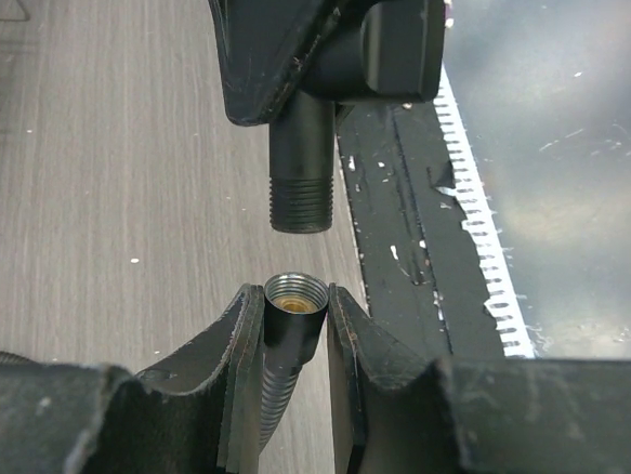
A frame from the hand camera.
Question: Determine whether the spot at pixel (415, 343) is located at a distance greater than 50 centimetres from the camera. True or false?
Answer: false

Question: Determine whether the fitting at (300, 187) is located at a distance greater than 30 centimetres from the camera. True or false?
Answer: false

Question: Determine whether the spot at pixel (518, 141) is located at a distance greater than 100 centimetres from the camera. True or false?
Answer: false

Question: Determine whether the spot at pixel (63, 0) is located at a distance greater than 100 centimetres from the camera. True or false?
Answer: false

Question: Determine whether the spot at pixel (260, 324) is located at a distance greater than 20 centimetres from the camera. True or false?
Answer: false

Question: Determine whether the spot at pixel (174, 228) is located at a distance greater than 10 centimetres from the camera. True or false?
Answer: true

